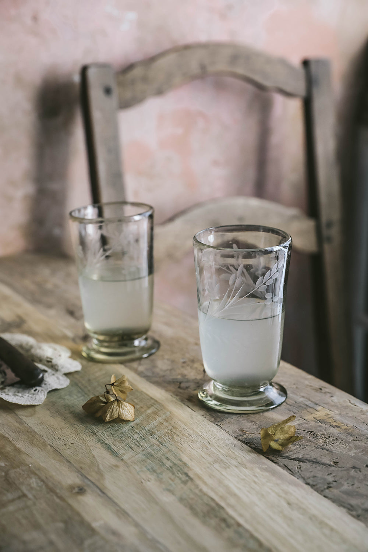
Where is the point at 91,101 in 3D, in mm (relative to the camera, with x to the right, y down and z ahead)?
(-197, -372, 1075)

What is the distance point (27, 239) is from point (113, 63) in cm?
46

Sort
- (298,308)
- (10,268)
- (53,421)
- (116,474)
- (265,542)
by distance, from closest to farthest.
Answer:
(265,542), (116,474), (53,421), (10,268), (298,308)

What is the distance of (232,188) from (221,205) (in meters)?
0.24

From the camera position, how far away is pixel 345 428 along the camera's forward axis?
500mm

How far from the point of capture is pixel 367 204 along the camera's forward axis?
5.66ft

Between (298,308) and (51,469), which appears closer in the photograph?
(51,469)

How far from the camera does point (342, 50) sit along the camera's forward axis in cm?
159

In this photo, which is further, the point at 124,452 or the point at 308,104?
the point at 308,104

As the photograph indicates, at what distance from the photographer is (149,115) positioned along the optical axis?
1271 millimetres

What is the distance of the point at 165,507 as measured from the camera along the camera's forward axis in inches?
15.6

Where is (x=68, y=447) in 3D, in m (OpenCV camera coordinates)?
(-0.11, 0.16, 0.48)

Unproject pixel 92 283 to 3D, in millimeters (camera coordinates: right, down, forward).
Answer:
(-116, 9, 639)

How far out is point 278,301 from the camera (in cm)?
51

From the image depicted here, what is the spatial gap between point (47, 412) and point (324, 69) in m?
1.22

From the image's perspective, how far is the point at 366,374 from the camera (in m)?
1.78

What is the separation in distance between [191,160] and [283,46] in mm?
447

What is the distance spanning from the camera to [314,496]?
41 centimetres

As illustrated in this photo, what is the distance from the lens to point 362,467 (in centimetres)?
44

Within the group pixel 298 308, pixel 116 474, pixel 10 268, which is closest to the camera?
pixel 116 474

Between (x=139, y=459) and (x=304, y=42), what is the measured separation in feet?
4.63

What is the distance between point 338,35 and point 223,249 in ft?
4.50

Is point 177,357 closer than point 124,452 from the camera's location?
No
